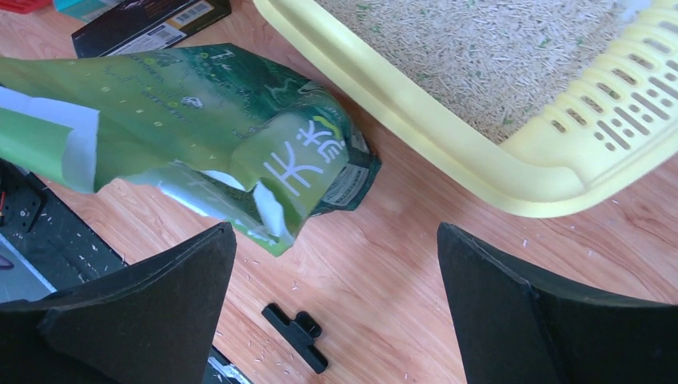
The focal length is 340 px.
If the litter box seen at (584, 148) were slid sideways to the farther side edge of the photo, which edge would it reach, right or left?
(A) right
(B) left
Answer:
(B)
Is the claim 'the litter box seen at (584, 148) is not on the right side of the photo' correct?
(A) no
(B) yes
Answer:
(A)
